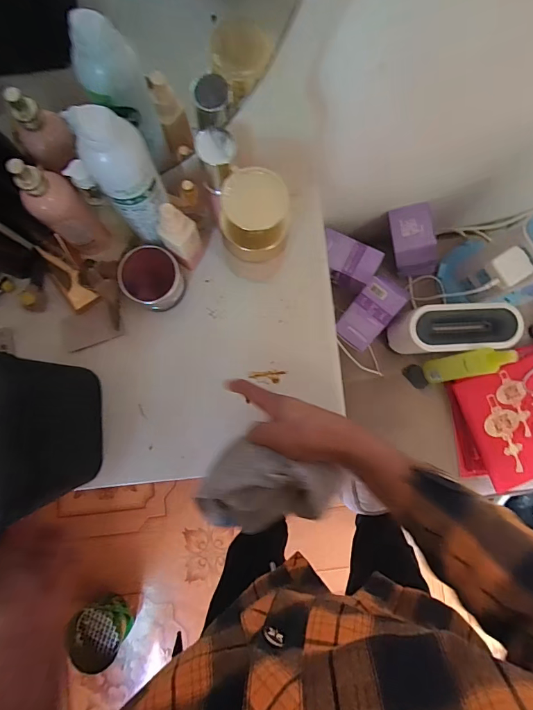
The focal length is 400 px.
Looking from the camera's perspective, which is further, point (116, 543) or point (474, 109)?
point (116, 543)

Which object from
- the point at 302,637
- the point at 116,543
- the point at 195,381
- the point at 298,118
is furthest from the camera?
the point at 116,543

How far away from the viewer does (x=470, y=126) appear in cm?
83.7

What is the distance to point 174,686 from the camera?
22.5 centimetres

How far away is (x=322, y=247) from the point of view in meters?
0.568

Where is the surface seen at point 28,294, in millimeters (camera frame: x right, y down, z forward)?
(-333, -85, 554)

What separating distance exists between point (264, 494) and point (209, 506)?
0.084 m

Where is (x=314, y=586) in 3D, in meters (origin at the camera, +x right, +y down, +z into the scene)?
(0.055, 0.269, 0.459)

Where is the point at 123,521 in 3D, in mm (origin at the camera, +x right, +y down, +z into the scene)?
(-472, 553, 1309)

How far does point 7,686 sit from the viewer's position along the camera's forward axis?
0.337 metres

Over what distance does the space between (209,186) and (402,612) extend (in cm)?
53.2

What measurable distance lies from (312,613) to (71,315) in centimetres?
49.4

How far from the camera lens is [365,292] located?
717 millimetres

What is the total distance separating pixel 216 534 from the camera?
4.236 feet

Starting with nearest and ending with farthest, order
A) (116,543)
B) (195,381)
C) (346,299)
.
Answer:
1. (195,381)
2. (346,299)
3. (116,543)

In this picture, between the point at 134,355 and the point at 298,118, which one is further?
the point at 134,355

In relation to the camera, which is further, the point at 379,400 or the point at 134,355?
the point at 379,400

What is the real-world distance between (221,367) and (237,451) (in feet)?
0.526

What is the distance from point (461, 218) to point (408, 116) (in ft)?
0.835

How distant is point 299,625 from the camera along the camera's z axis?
0.839 feet

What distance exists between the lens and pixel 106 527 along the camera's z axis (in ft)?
4.232

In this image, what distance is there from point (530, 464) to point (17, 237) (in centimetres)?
95.8

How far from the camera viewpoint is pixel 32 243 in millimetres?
548
